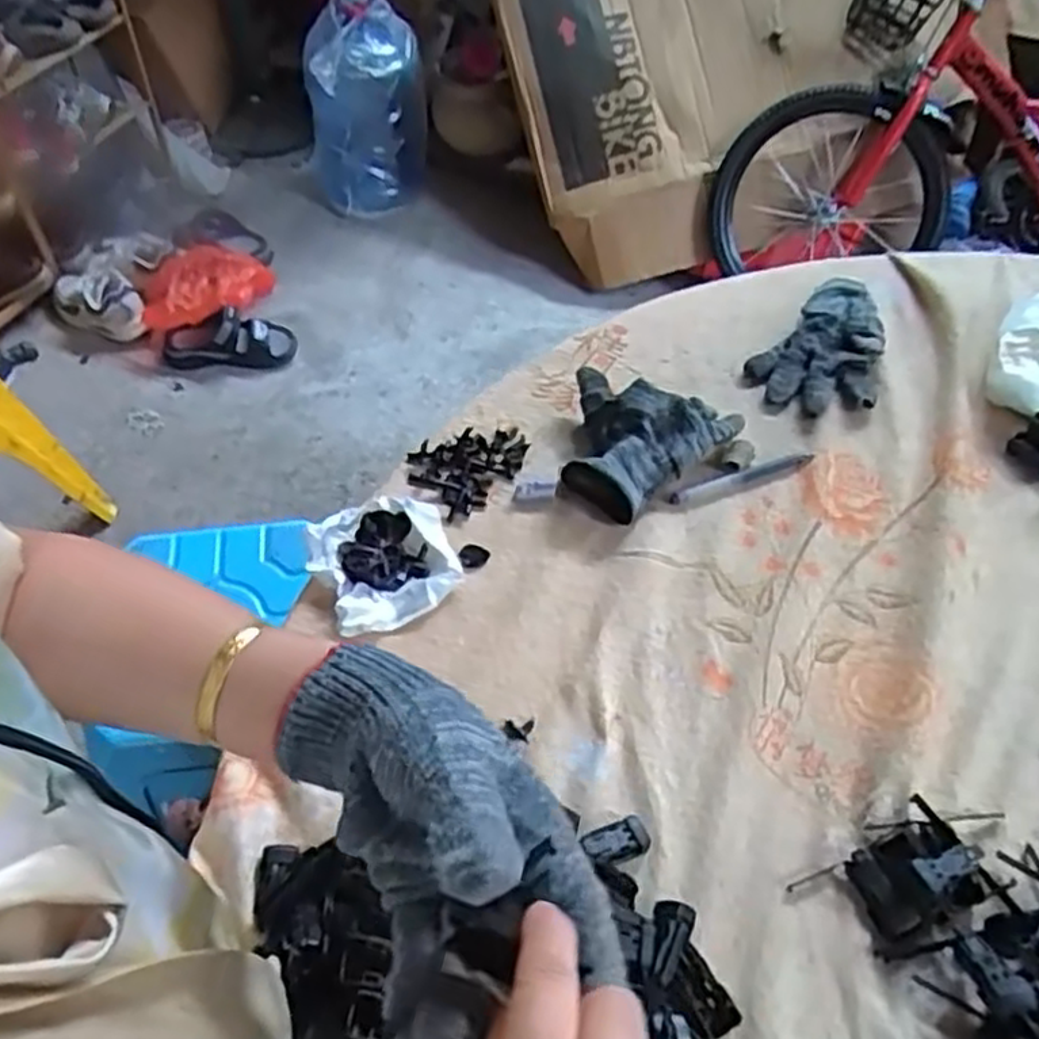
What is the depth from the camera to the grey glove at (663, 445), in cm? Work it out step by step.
Edge pixels: (576, 372), (742, 430)
Physical span across the line of sight ≈ 13.3 cm
Apparent span = √((742 − 576)² + (430 − 372)²) = 176 px
Focal length ≈ 890 px
Depth = focal length × physical span ÷ apparent span = 890 × 13.3 ÷ 176 = 67.3 cm
